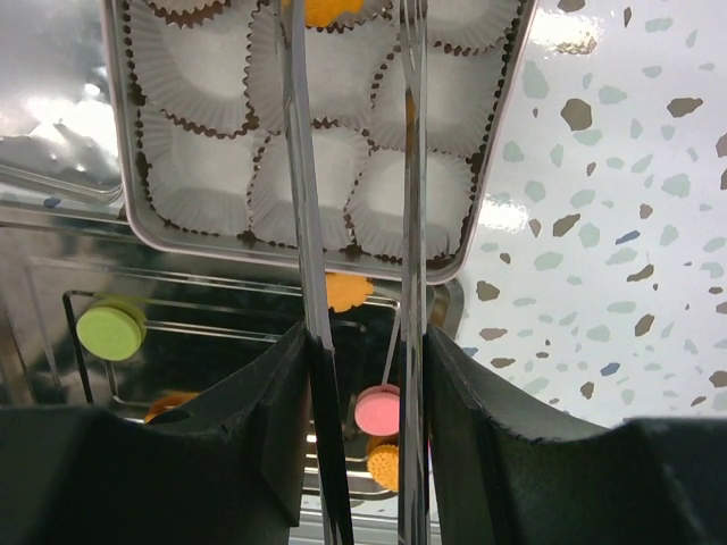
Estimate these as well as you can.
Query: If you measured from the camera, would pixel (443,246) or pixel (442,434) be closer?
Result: pixel (442,434)
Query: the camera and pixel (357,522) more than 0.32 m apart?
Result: yep
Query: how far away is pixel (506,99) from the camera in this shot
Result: 0.21 m
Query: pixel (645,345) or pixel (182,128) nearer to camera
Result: pixel (182,128)
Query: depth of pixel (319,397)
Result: 0.12 m
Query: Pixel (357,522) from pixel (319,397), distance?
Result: 0.40 m
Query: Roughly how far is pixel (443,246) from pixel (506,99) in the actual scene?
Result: 0.09 m
